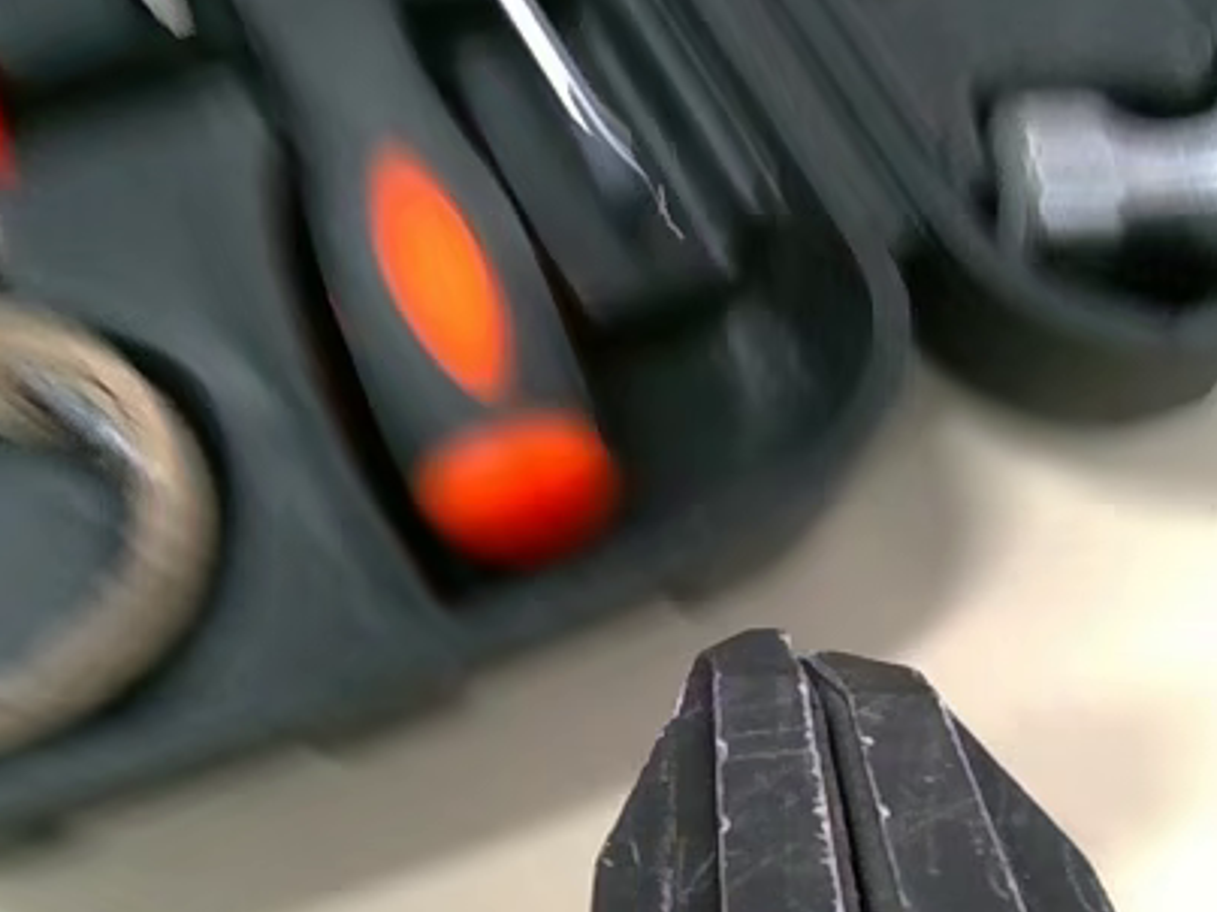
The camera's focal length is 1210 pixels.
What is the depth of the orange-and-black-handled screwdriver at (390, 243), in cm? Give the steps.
Actual span ≈ 2.4 cm
Endpoints: (320, 272), (505, 198)
Span in the image = sqrt((505 - 320)^2 + (272 - 198)^2) = 199 px
Depth = focal length * actual span / span in the image = 1210 * 2.4 / 199 = 14.6 cm
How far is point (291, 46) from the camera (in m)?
0.154
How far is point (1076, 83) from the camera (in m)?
0.162
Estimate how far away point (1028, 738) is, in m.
0.140
